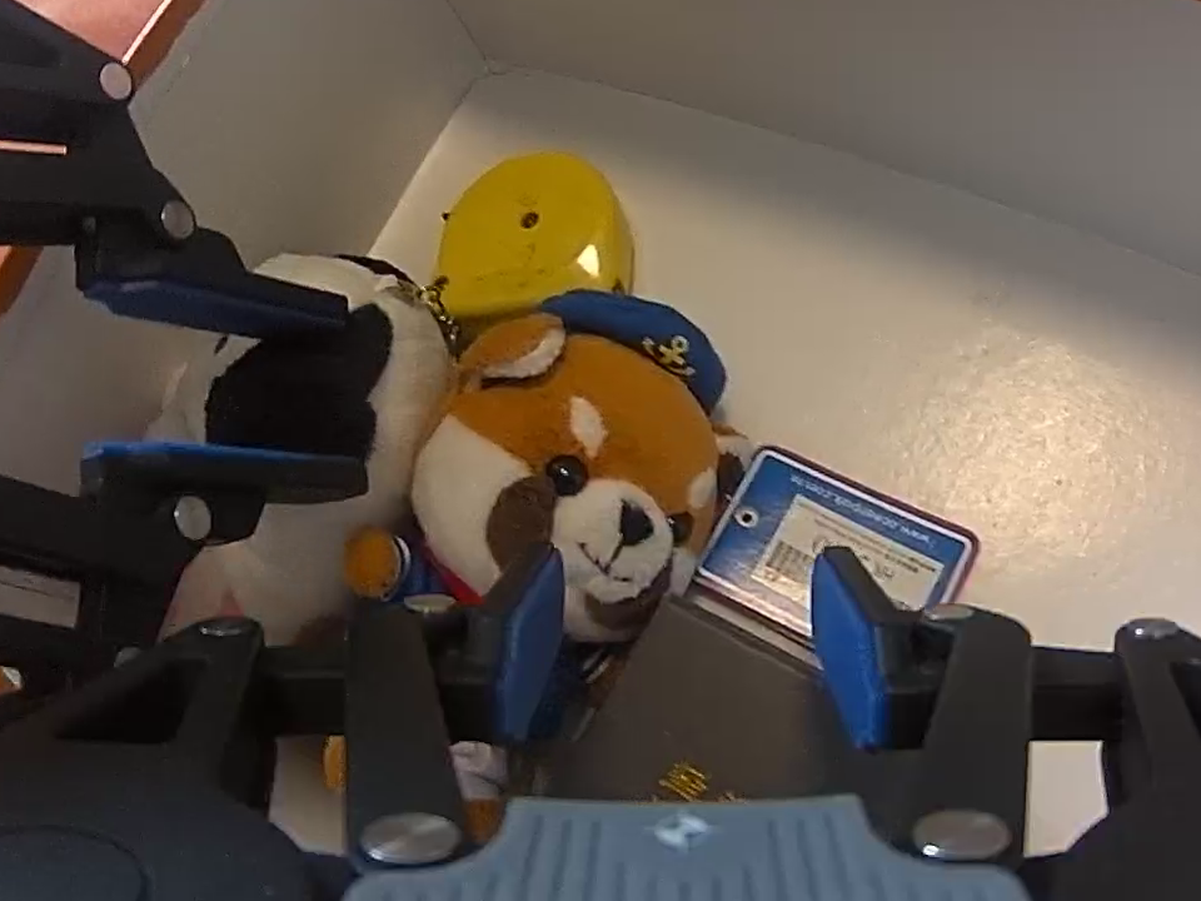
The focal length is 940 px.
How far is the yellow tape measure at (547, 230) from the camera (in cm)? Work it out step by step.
Physical span ≈ 5.3 cm
Opposite edges: (433, 265), (622, 208)
Apparent span = sqrt((622 - 433)^2 + (265 - 208)^2) = 197 px
Distance from the camera = focal length * physical span / apparent span = 940 * 5.3 / 197 = 25.3 cm
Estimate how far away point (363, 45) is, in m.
0.238
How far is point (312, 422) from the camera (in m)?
0.166
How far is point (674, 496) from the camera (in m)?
0.188
